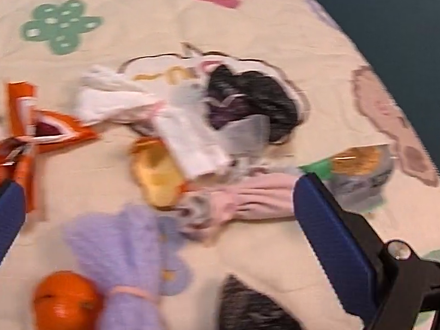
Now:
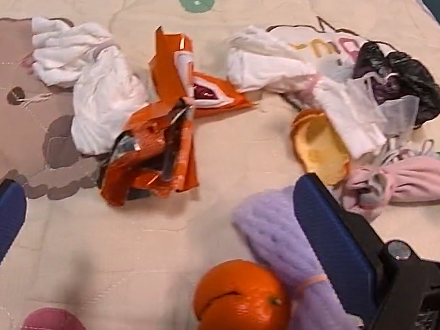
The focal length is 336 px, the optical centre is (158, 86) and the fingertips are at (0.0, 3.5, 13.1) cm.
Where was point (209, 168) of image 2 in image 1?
[56, 194]
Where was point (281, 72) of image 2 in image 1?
[119, 106]
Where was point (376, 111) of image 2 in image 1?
[217, 133]
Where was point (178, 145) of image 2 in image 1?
[14, 176]
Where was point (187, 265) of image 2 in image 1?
[34, 274]
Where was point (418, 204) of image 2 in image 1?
[274, 220]
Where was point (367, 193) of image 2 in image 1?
[189, 214]
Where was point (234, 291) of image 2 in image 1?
[51, 295]
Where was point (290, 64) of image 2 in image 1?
[130, 96]
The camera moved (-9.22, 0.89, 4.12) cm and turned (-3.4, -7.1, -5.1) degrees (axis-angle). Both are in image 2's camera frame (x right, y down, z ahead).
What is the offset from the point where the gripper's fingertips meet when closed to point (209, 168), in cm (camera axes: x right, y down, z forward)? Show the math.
In image 1: (56, 194)
Lens distortion: too large to triangulate
Depth by eye ≈ 22.0 cm
Right of the camera = (x − centre x) × depth / focal length = (209 − 158) × 22.0 / 336 = 3.3 cm
Down from the camera = (y − centre y) × depth / focal length = (168 − 86) × 22.0 / 336 = 5.4 cm
Offset = (right, down, depth) − fingertips = (3.3, 5.4, 22.0) − (0.0, 3.5, 13.1) = (3.3, 1.9, 8.9) cm
If I closed now, would that point be between the fingertips? no
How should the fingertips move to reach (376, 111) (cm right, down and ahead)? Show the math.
In image 1: (217, 133)
Lens distortion: too large to triangulate
Depth by eye ≈ 22.7 cm
Right of the camera ≈ 17.4 cm
Down from the camera ≈ 2.0 cm
Offset = (right, down, depth) − fingertips = (17.4, 2.0, 22.7) − (0.0, 3.5, 13.1) = (17.4, -1.5, 9.6) cm
If I closed now, would that point be between the fingertips? no
